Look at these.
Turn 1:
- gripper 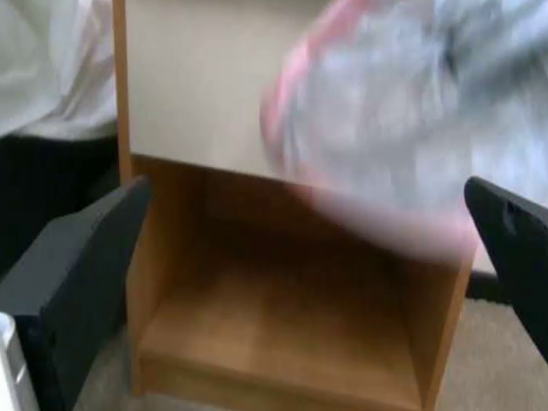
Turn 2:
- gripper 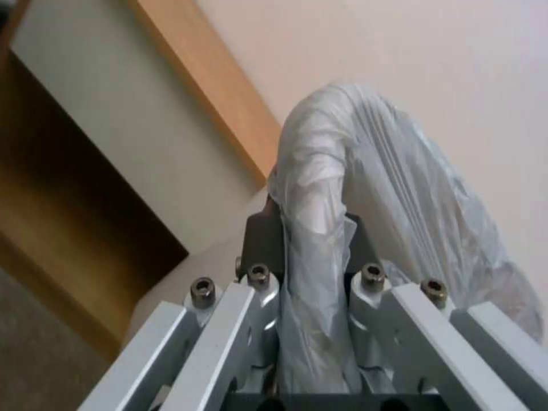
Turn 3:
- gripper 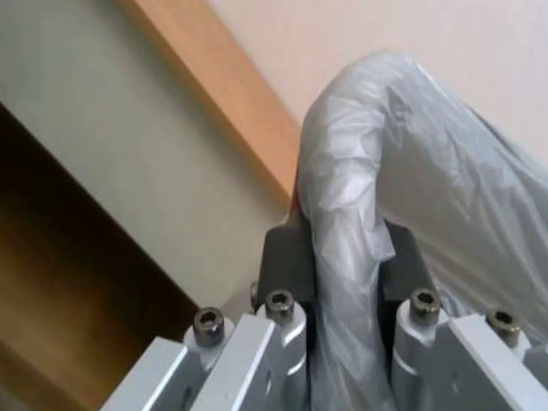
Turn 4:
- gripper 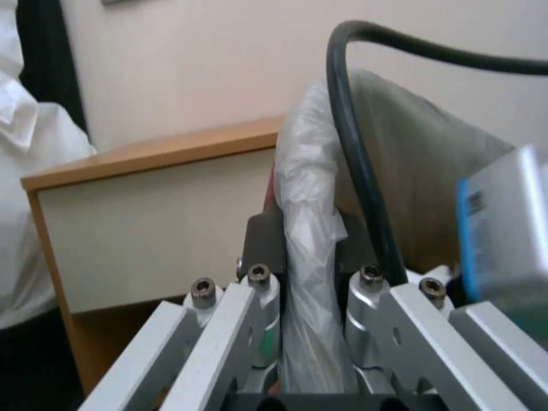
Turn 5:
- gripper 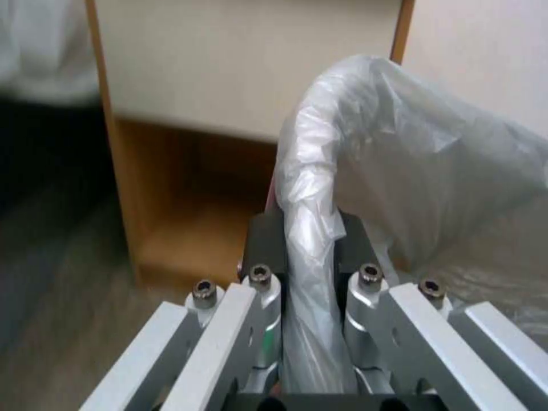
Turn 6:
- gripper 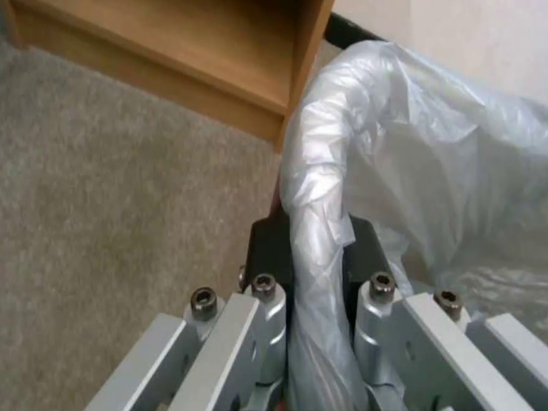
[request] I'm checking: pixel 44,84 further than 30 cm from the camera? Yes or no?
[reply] Yes.
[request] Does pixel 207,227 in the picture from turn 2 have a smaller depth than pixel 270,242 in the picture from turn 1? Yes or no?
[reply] Yes.
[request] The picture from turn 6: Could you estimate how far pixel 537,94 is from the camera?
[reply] About 72.6 cm.
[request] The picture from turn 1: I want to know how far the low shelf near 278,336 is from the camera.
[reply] About 54.6 cm.
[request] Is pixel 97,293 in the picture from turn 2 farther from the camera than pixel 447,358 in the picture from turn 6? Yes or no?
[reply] Yes.
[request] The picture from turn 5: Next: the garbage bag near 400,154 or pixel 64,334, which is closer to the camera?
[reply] The garbage bag near 400,154.
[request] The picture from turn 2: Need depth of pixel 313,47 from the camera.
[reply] About 64.2 cm.
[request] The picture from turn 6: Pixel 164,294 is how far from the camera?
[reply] About 34.1 cm.
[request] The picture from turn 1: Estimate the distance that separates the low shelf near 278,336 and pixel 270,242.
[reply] About 19.3 cm.
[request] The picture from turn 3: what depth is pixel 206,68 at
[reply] About 39.9 cm.
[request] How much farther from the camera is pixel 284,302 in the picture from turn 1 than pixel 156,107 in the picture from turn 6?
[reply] 15.4 cm.
